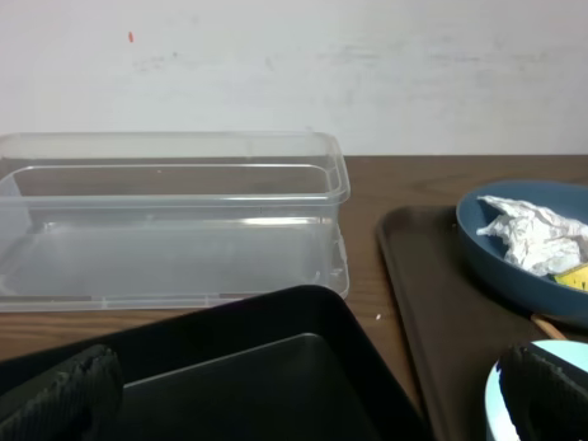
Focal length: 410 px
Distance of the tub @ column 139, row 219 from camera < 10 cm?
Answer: No
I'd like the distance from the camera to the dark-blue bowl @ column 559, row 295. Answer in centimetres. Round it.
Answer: Approx. 28 cm
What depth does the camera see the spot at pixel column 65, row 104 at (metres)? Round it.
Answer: Approx. 0.57 m
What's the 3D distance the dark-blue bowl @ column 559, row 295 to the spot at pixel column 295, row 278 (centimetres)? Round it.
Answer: Approx. 20 cm
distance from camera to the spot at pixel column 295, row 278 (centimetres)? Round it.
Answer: Approx. 37 cm
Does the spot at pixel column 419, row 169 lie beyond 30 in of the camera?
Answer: No
